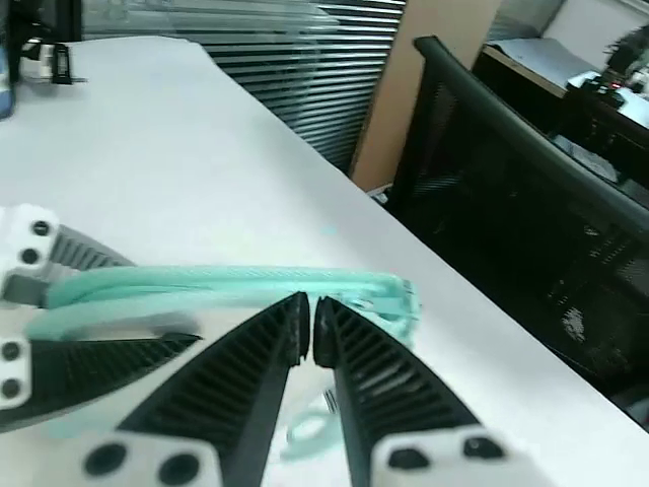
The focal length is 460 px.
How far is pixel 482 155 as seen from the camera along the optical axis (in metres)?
0.62

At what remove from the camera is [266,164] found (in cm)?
57.0

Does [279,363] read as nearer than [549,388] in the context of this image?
Yes

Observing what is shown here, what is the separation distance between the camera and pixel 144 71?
0.63 metres

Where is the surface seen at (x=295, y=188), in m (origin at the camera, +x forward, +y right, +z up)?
(0.555, -0.047, 0.068)

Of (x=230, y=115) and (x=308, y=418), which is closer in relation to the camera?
(x=308, y=418)

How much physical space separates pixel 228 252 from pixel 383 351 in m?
0.35

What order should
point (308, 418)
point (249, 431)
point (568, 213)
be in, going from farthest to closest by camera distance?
point (568, 213), point (308, 418), point (249, 431)

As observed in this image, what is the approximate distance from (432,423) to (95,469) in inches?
2.27

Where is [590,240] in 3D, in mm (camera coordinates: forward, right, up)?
(556, 311, 4)

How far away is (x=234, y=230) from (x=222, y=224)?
14 millimetres

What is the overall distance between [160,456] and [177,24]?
82.2cm

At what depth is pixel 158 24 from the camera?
2.404 ft

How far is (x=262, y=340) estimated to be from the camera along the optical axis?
4.49 inches

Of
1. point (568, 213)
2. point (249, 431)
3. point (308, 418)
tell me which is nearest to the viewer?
point (249, 431)

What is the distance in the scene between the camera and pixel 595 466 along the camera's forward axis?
1.360 ft

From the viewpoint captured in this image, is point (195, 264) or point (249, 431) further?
point (195, 264)

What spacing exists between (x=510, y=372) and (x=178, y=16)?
72.3 cm

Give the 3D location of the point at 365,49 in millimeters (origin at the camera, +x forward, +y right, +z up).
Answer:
(1147, 79, 487)

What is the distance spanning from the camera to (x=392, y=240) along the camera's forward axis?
1.795ft

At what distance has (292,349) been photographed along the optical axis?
0.394 feet

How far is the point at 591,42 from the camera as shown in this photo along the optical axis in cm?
187.5

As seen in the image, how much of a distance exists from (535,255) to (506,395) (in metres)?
0.24
